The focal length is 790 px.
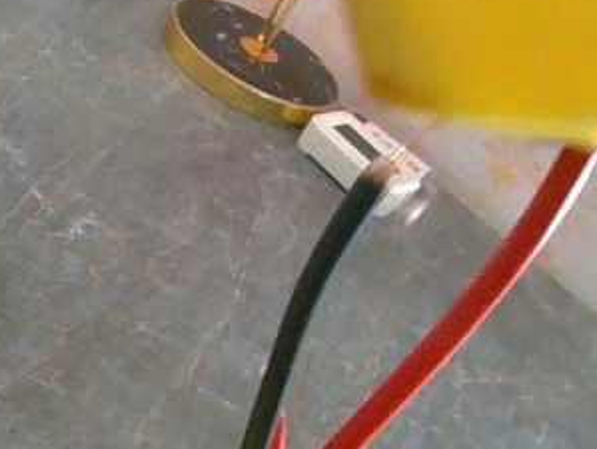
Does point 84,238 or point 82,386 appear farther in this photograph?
point 84,238

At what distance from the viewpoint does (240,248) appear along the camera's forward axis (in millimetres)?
463

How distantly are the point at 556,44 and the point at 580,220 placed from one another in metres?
0.663

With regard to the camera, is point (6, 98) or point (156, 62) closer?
point (6, 98)

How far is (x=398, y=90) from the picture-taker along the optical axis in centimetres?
7.4

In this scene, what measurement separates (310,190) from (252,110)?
82 millimetres

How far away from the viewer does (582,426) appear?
0.517 meters

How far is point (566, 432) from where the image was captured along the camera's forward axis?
50.1cm

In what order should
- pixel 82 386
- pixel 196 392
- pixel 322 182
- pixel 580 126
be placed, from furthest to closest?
pixel 322 182, pixel 196 392, pixel 82 386, pixel 580 126

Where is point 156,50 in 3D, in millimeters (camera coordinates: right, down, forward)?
(-109, -133, 595)

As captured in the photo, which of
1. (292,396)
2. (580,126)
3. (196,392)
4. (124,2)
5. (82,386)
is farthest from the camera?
(124,2)

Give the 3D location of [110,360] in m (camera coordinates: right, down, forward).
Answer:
(-0.085, 0.061, 0.346)

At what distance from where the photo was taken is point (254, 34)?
2.180 feet

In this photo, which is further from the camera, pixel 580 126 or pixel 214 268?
pixel 214 268

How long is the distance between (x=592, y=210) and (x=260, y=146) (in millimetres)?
296

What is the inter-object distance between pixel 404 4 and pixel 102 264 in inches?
13.32

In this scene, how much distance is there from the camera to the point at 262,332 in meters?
0.417

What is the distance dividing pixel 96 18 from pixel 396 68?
55.4cm

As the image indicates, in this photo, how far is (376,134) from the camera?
0.655 meters

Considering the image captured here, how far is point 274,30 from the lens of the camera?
63.5 centimetres

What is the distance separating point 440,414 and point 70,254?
220 mm

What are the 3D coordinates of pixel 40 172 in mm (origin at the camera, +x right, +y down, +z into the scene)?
(-141, -28, 415)

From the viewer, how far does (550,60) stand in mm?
66
